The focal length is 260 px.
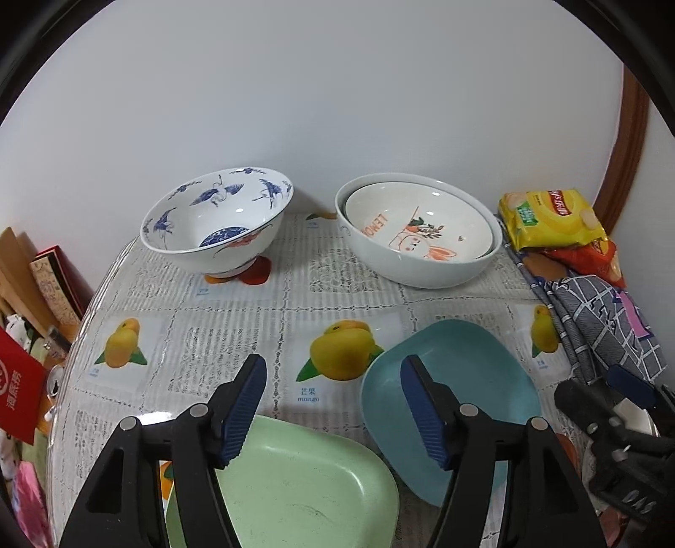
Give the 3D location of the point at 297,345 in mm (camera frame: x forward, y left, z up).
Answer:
(223, 31, -45)

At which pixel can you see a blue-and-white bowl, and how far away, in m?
(220,224), 0.320 m

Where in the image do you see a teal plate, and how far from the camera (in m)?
(456, 371), 0.200 m

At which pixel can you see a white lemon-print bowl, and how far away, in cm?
[422, 236], 31.8 cm

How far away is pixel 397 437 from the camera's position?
16.4cm

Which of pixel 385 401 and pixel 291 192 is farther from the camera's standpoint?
pixel 291 192

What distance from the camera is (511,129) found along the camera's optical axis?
0.892 feet

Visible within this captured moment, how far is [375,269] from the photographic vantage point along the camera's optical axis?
0.254 metres

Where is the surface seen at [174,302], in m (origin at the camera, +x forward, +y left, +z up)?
(0.257, 0.182, -0.010)

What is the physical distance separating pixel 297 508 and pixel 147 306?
0.868ft

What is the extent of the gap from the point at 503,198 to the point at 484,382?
0.309 meters

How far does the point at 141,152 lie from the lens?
266mm

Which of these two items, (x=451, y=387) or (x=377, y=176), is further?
(x=377, y=176)

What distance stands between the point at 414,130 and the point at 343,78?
12.1 cm

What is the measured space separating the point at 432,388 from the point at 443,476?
4.76 inches

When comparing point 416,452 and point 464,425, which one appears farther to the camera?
point 416,452

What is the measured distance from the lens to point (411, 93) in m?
0.253

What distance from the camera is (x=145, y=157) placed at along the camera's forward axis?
0.274 m

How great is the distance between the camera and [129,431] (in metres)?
0.056

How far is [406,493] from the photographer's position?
5.60 inches

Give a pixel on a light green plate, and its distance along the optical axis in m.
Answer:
[295, 485], 0.140 m

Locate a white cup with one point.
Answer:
(633,415)
